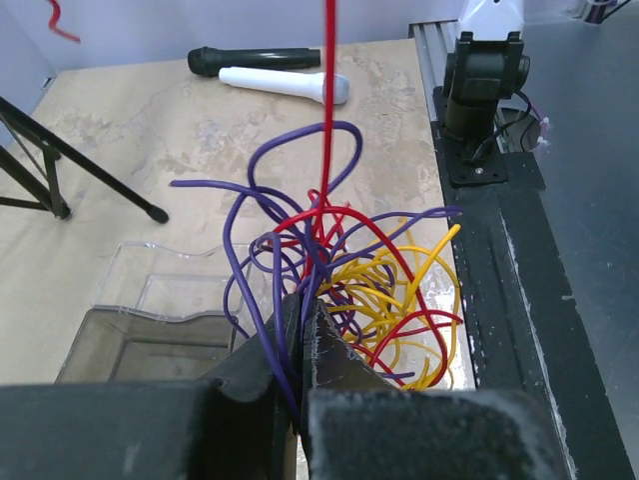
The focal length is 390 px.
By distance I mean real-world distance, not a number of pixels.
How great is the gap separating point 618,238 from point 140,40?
0.849 metres

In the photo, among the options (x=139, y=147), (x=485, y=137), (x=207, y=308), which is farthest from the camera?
(x=139, y=147)

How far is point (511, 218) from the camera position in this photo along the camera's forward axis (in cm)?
45.8

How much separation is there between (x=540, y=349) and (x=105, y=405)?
0.418m

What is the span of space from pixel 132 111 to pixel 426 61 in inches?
20.25

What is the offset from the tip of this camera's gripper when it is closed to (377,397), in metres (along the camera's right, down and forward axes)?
(0.014, -0.008, -0.108)

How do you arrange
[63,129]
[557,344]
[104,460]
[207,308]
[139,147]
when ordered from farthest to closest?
[63,129]
[139,147]
[207,308]
[557,344]
[104,460]

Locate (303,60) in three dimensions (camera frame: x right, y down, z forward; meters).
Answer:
(-0.039, -0.315, 0.668)

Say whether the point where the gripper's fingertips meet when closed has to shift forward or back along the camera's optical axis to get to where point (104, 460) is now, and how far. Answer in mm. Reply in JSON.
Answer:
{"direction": "back", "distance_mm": 115}

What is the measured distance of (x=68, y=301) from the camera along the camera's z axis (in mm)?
473

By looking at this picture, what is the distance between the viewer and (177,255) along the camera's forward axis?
492 mm

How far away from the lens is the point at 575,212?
17.76 inches

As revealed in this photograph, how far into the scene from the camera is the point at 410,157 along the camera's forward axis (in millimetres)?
539

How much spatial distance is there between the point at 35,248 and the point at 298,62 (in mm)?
494

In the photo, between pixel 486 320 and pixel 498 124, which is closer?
pixel 486 320

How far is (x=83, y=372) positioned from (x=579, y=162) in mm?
616

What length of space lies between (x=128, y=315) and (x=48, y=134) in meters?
0.213

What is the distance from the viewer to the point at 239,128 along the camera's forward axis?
614 mm

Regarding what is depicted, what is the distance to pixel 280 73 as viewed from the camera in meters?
0.629

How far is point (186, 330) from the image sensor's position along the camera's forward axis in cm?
41.0

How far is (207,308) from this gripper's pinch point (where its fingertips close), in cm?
32.8

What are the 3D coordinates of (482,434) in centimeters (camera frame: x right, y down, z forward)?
(1.3, 1.6, 3.1)

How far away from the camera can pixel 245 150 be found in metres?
0.584

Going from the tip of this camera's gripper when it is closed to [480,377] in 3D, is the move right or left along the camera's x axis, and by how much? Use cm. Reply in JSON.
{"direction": "right", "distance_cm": 15.7}

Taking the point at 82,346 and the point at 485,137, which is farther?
the point at 485,137

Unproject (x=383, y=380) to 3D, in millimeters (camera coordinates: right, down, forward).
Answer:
(12, 27, 77)

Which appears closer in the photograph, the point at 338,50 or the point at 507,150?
the point at 507,150
